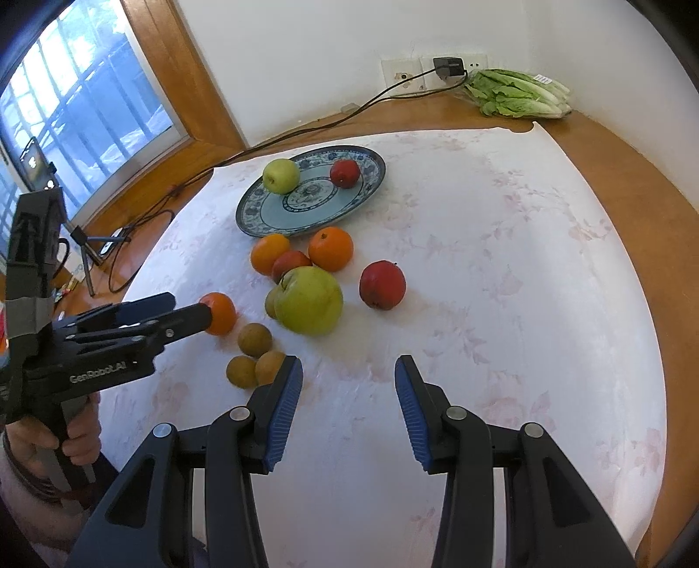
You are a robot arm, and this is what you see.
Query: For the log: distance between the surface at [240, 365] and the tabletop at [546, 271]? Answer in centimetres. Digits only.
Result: 23
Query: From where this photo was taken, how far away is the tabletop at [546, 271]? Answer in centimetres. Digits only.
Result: 16
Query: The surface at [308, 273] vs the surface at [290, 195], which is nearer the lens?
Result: surface at [308, 273]
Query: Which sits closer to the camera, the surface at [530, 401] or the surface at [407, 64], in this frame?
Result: surface at [530, 401]
